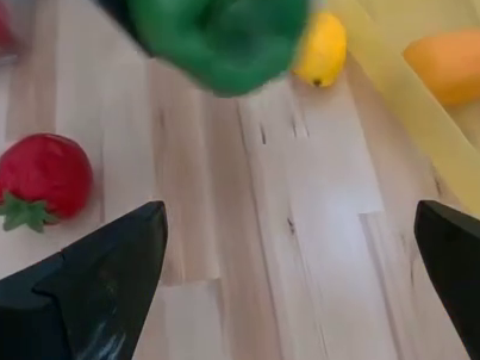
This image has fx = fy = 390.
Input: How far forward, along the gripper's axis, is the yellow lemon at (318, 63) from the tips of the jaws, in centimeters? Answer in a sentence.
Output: Moving straight along its axis, the tool tip reaches the level of the yellow lemon at (318, 63) after 21.8cm.
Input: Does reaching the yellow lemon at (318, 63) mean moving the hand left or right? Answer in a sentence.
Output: The yellow lemon at (318, 63) is positioned to the gripper's right.
